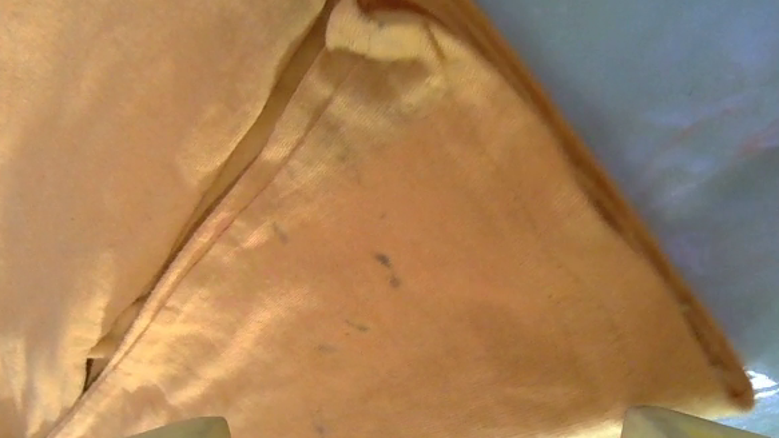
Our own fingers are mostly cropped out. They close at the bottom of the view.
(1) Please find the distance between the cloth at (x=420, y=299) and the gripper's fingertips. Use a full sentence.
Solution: The distance separating the cloth at (x=420, y=299) from the fingertips is 4.3 centimetres.
